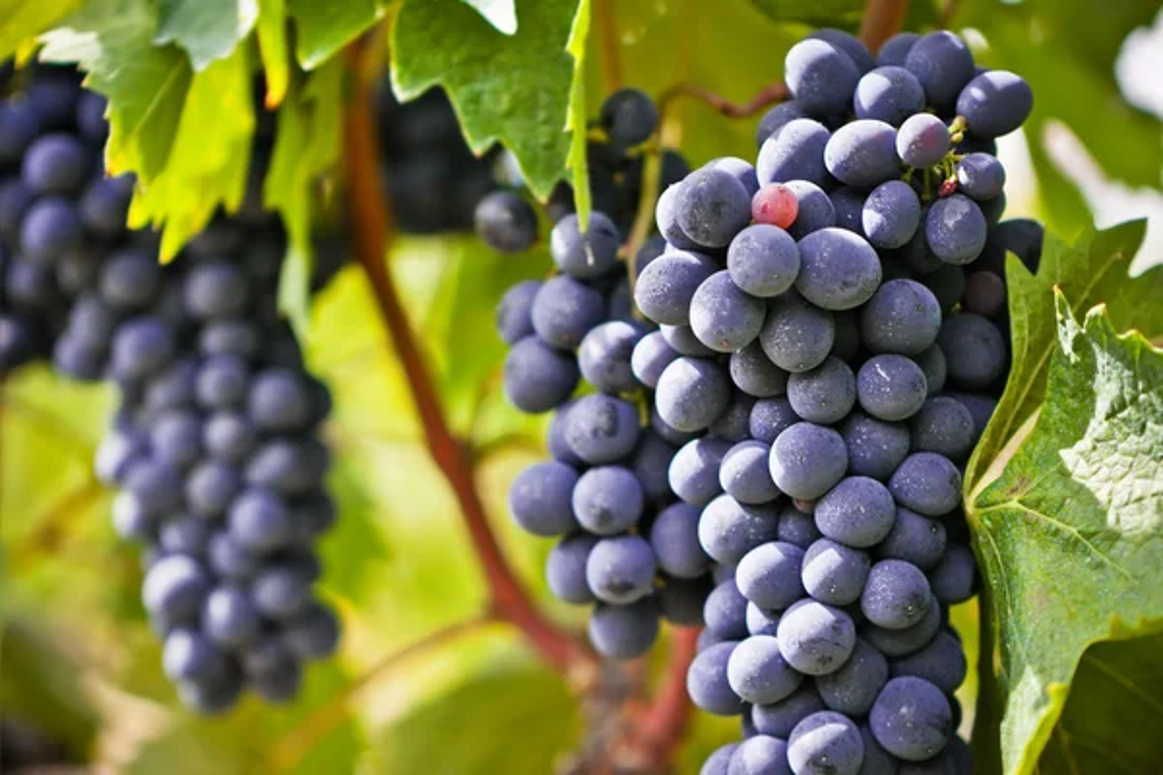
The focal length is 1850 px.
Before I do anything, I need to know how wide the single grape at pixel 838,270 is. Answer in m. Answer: approx. 0.016 meters
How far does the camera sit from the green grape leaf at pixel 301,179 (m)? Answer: approx. 0.469 meters
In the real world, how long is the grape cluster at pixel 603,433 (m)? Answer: approx. 0.120 meters
